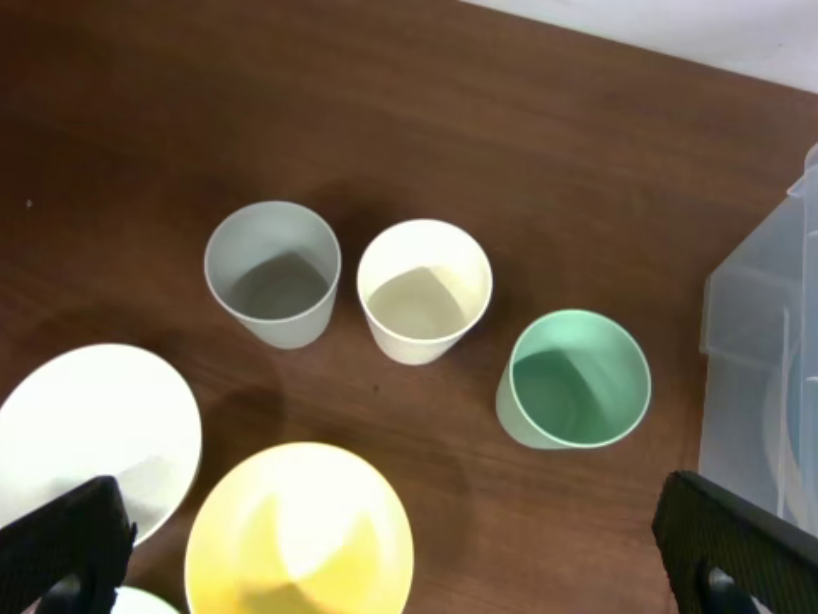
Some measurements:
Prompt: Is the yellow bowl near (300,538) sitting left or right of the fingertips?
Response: Going by the photo, left.

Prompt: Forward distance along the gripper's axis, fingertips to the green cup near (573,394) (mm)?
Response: It's 239mm.

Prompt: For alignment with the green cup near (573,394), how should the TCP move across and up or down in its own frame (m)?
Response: It's 0.118m to the right and 0.144m down in the gripper's frame.

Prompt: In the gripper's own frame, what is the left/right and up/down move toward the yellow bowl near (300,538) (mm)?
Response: Move 59mm to the left and 200mm down.

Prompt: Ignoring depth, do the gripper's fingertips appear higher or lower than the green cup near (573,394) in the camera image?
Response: In the camera image, the gripper's fingertips appear lower than the green cup near (573,394).

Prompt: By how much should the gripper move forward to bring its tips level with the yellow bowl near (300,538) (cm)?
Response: 16.8cm forward.

